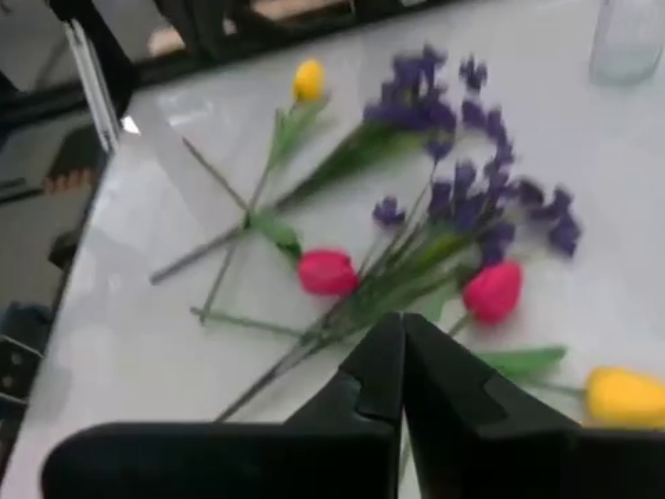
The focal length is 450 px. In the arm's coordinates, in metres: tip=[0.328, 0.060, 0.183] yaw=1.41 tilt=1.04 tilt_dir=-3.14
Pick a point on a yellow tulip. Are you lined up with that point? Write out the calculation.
Yellow tulip: pixel (632, 401)
Spot straight below the gripper: (471, 485)
Gap right in the picture ≈ 0.094 m
Gap up in the picture ≈ 0.033 m
Picture right, in the arm's axes = (cos(yaw), sin(yaw)) = (cos(1.41), sin(1.41)) = (0.160, 0.987)
Picture up, in the arm's axes = (-sin(yaw), cos(yaw)) = (-0.987, 0.160)
Move = gap right · picture right + gap up · picture up = 0.094 · (0.160, 0.987) + 0.033 · (-0.987, 0.160) = (-0.018, 0.098) m
New position = tip + move = (0.328, 0.060) + (-0.018, 0.098) = (0.310, 0.158) m
Length of the move = √((-0.018)² + 0.098²) = 0.100 m
Lined up (within 0.02 m)? 0.100 ≥ 0.02, so no
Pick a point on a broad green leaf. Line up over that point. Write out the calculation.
Broad green leaf: pixel (524, 362)
Spot straight below the gripper: (471, 485)
Gap right in the picture ≈ 0.044 m
Gap up in the picture ≈ 0.068 m
Picture right, in the arm's axes = (cos(yaw), sin(yaw)) = (cos(1.41), sin(1.41)) = (0.160, 0.987)
Picture up, in the arm's axes = (-sin(yaw), cos(yaw)) = (-0.987, 0.160)
Move = gap right · picture right + gap up · picture up = 0.044 · (0.160, 0.987) + 0.068 · (-0.987, 0.160) = (-0.060, 0.054) m
New position = tip + move = (0.328, 0.060) + (-0.060, 0.054) = (0.268, 0.114) m
Length of the move = √((-0.060)² + 0.054²) = 0.081 m
Lined up before the move (within 0.02 m)? 0.081 ≥ 0.02, so no
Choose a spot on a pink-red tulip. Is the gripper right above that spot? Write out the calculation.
Pink-red tulip: pixel (327, 276)
Spot straight below the gripper: (471, 485)
Gap right in the picture ≈ -0.080 m
Gap up in the picture ≈ 0.132 m
Picture right, in the arm's axes = (cos(yaw), sin(yaw)) = (cos(1.41), sin(1.41)) = (0.160, 0.987)
Picture up, in the arm's axes = (-sin(yaw), cos(yaw)) = (-0.987, 0.160)
Move = gap right · picture right + gap up · picture up = -0.080 · (0.160, 0.987) + 0.132 · (-0.987, 0.160) = (-0.143, -0.058) m
New position = tip + move = (0.328, 0.060) + (-0.143, -0.058) = (0.185, 0.002) m
Length of the move = √((-0.143)² + (-0.058)²) = 0.154 m
Lined up (within 0.02 m)? 0.154 ≥ 0.02, so no
